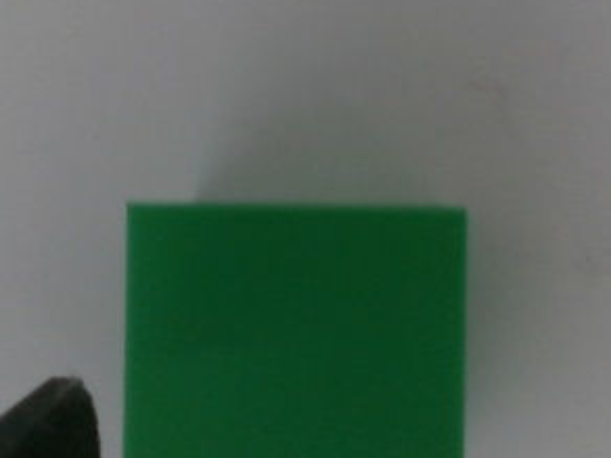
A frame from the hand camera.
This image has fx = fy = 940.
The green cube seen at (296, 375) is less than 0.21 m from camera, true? Yes
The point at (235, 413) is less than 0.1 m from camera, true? No
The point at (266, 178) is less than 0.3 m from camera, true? Yes
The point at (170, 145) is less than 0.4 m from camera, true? Yes
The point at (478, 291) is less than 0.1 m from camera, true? No
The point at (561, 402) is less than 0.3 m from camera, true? Yes
